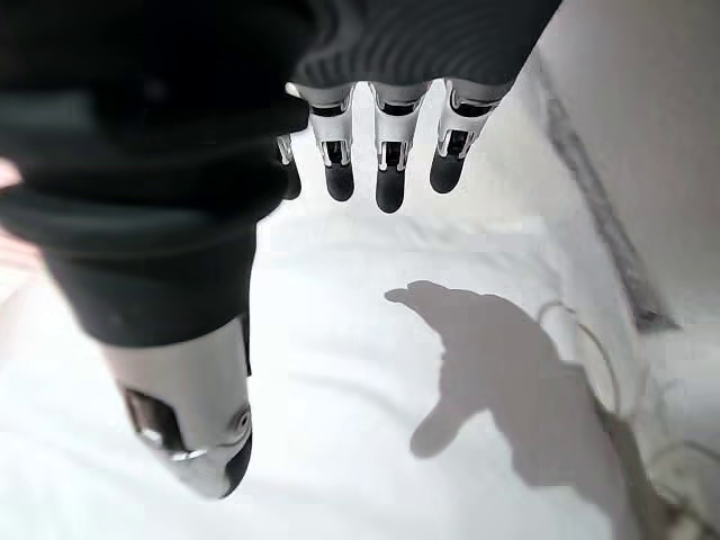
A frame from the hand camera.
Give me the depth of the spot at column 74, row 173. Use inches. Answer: 1.8
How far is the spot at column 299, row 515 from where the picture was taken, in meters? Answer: 0.246
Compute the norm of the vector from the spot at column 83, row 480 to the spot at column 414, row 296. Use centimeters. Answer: 31.4
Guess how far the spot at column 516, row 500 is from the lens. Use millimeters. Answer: 225
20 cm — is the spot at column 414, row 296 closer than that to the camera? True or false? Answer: False
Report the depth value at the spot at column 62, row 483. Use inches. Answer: 11.7
